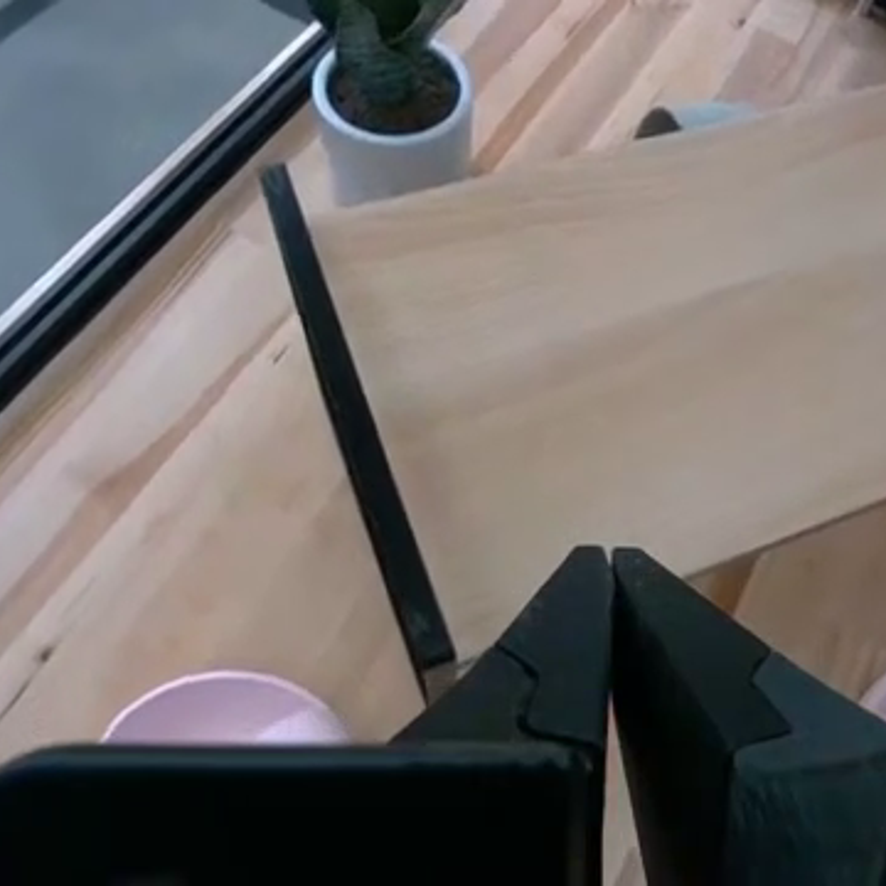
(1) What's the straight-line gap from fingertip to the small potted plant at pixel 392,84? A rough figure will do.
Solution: ~42 centimetres
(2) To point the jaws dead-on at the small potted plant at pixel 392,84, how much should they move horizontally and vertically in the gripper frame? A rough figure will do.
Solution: left: 10 centimetres; up: 10 centimetres
